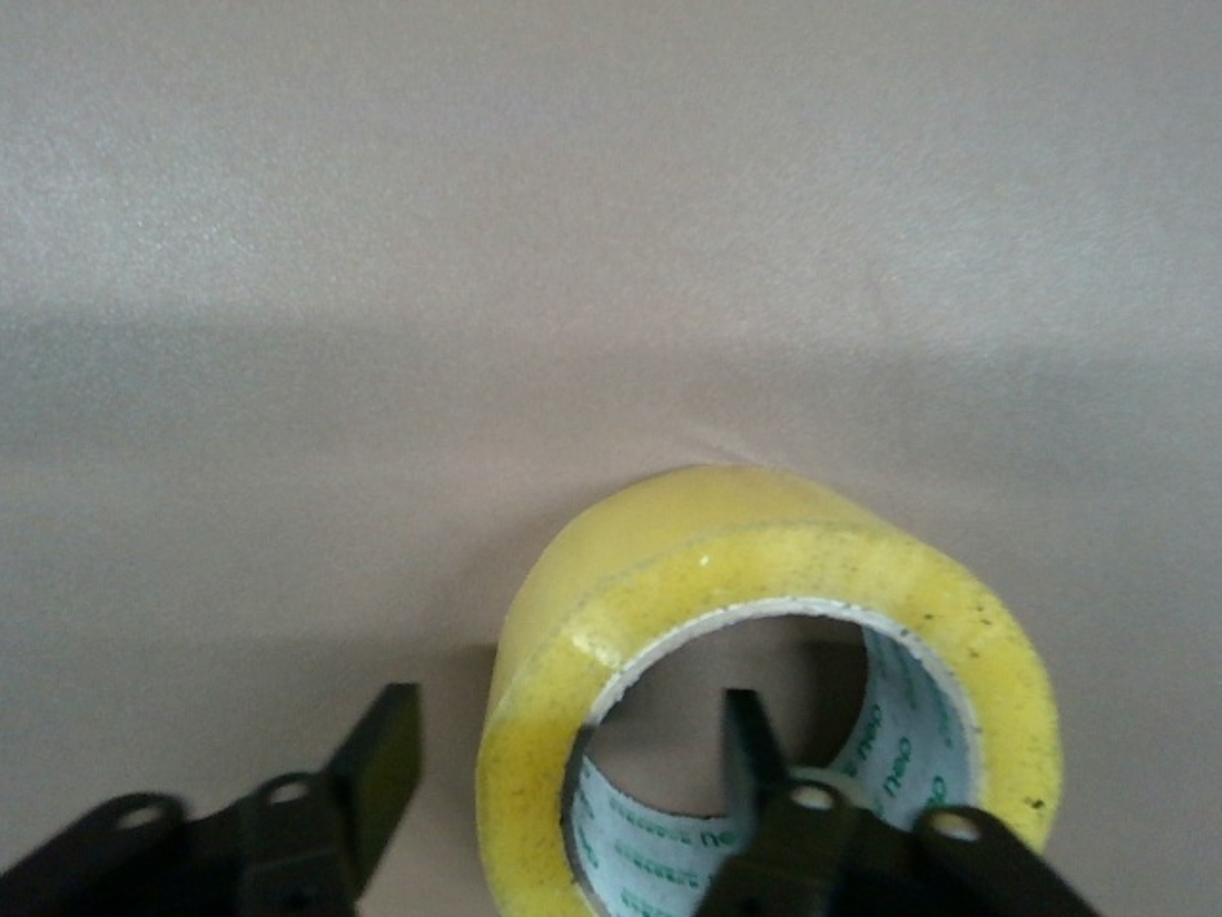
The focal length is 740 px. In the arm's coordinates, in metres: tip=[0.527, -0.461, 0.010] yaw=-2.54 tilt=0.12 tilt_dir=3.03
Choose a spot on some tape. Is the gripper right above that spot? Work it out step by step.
Tape: at (694, 553)
Going straight down, the gripper lands at: (570, 746)
Error right in the image ~ 0.020 m
Error up in the image ~ 0.054 m
Image right, in the arm's axes = (cos(yaw), sin(yaw)) = (cos(-2.54), sin(-2.54)) = (-0.824, -0.566)
Image up, in the arm's axes = (-sin(yaw), cos(yaw)) = (0.566, -0.824)
Move = error right * image right + error up * image up = 0.020 * (-0.824, -0.566) + 0.054 * (0.566, -0.824) = (0.014, -0.056) m
Goal = tip + move = (0.527, -0.461) + (0.014, -0.056) = (0.541, -0.517) m
Length of the move = sqrt(0.014**2 + (-0.056)**2) = 0.058 m
Lined up (within 0.02 m)? 0.058 >= 0.02, so no
